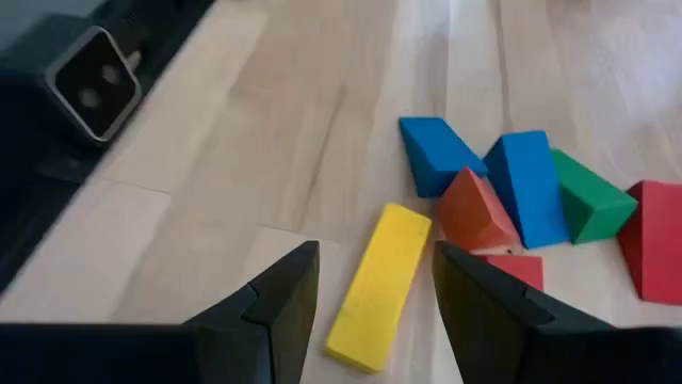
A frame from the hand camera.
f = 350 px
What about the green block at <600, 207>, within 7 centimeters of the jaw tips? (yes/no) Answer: no
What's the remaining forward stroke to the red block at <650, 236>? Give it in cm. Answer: 6.9 centimeters
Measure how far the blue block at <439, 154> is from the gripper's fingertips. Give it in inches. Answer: 3.8 inches
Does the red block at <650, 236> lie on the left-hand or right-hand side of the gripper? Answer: right
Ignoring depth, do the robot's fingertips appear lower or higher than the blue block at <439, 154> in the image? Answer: lower
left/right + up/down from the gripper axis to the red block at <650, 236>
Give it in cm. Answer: 15.4 centimeters right; 3.0 centimeters down
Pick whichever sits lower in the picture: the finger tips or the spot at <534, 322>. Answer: the spot at <534, 322>
